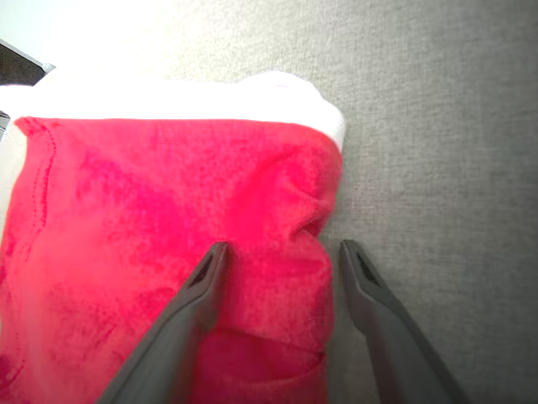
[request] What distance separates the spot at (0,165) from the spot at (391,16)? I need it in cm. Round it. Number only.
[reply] 44
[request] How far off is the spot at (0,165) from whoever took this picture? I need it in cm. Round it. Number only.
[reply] 34
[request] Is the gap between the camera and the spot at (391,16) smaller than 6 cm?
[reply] no
